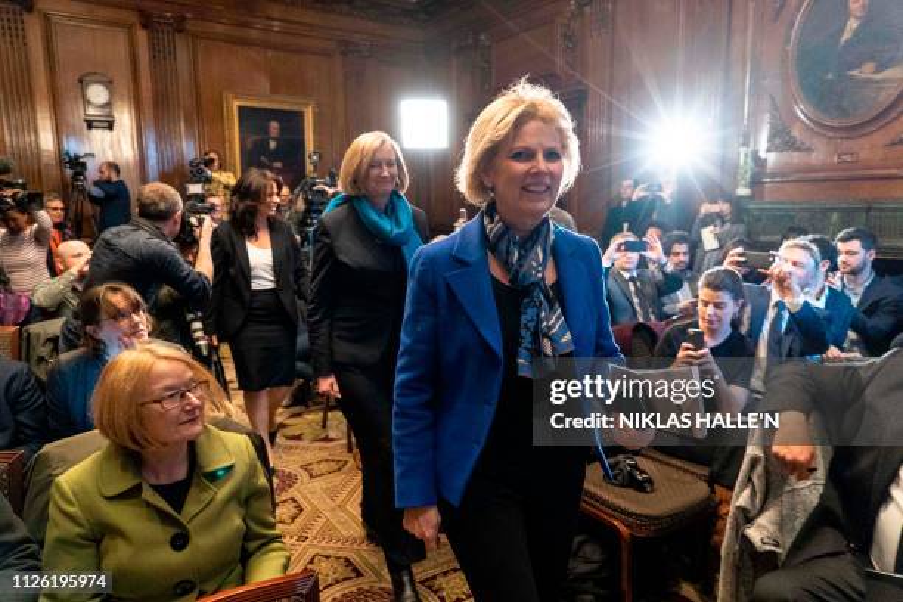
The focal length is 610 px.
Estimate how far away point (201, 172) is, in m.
5.562
